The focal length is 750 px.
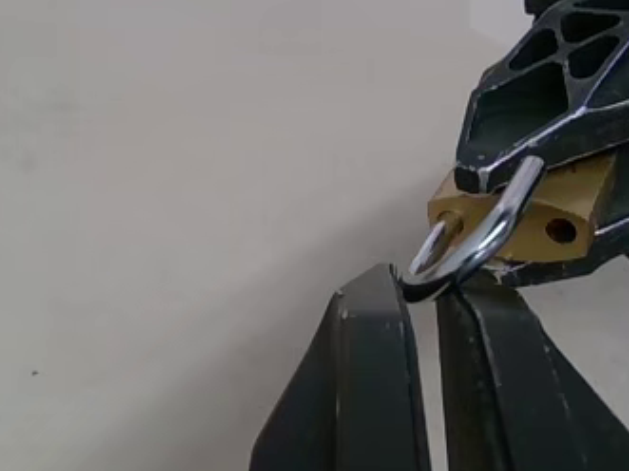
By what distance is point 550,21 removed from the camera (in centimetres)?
12.3

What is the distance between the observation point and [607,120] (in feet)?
0.331

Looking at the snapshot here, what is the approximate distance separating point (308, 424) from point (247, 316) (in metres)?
0.210

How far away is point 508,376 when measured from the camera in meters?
0.071

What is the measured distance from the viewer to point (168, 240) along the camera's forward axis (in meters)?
0.290

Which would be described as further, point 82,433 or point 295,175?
point 295,175

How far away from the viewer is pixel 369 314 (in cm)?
8.1

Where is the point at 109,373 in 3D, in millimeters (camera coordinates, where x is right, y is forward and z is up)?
(-65, 239, -44)

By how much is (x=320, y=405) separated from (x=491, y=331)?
2.0 cm

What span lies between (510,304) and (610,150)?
4.0 cm

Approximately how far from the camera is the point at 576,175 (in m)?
0.104

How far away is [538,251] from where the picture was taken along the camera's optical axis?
0.104m

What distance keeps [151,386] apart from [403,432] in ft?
0.618

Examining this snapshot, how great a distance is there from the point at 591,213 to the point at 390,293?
3.3cm

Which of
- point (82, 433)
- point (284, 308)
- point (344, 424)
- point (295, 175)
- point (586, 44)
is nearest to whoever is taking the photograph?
point (344, 424)

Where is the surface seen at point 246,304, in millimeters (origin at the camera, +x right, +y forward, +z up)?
(-25, 279, -26)

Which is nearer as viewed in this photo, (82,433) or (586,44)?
(586,44)

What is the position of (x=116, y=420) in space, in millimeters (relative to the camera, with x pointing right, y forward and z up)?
(-60, 229, -56)

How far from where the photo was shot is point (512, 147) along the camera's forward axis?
100 millimetres

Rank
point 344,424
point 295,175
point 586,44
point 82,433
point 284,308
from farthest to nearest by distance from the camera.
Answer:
point 295,175 > point 284,308 > point 82,433 > point 586,44 > point 344,424

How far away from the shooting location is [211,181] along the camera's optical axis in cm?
32.3

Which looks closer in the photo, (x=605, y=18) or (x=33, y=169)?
(x=605, y=18)

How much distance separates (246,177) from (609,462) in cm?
27.8
